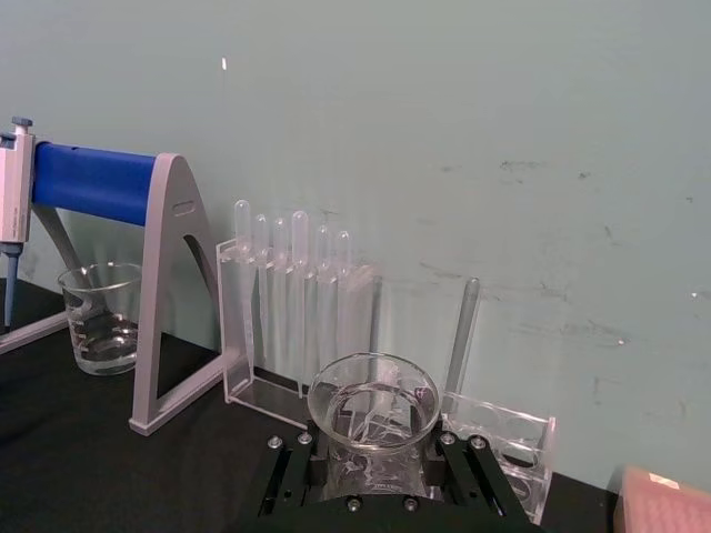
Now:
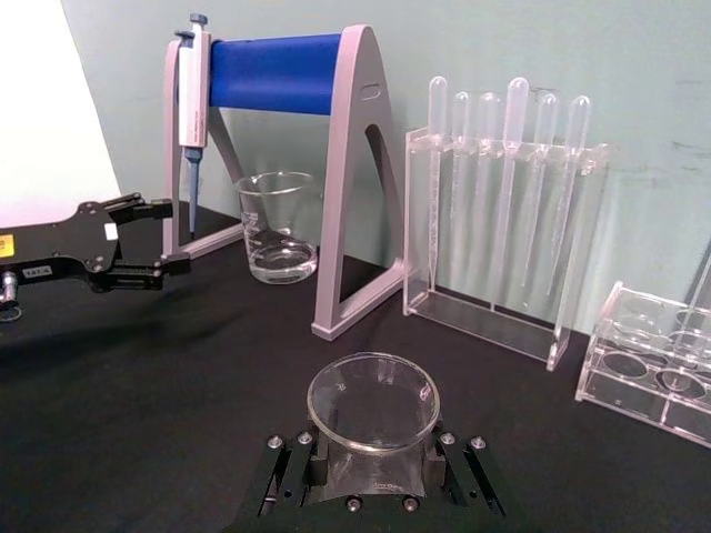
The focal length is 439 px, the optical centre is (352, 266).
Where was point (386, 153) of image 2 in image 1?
[205, 257]
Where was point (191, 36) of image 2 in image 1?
[12, 138]
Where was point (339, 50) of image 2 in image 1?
[153, 172]
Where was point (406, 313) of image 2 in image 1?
[227, 401]
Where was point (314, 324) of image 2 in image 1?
[132, 420]
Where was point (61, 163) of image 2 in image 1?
out of view
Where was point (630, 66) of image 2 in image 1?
[386, 204]
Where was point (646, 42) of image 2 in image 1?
[394, 189]
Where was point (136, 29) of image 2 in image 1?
out of view
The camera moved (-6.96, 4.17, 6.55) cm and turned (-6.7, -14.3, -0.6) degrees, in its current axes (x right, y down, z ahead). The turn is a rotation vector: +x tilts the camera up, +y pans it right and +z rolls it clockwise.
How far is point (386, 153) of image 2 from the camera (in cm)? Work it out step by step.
Same point in image 1: (205, 257)
Lens distortion: small
Without the rotation = (205, 257) rotated by (6.7, 14.3, 0.6) degrees = (319, 206)
Parallax in x = 319 - 386 = -67 px
Pixels from centre = 319 - 352 = -33 px
Depth = (focal length * move right - pixels from centre * move ahead) / parallax = (439 * (-6.96) - (-33) * 6.55) / (-67) = (-3055.44 - (-216.15)) / (-67) = -2839.29 / (-67) = 42.4 cm
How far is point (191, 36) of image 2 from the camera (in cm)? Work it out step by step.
Same point in image 1: (12, 138)
Lens distortion: small
Without the rotation = (12, 138) rotated by (6.7, 14.3, 0.6) degrees = (154, 100)
Parallax in y = 100 - 36 = 64 px
Pixels from centre = 100 - 266 = -166 px
Depth = (focal length * move down - pixels from centre * move ahead) / parallax = (439 * 4.17 - (-166) * 6.55) / 64 = (1830.63 - (-1087.3)) / 64 = 2917.93 / 64 = 45.6 cm
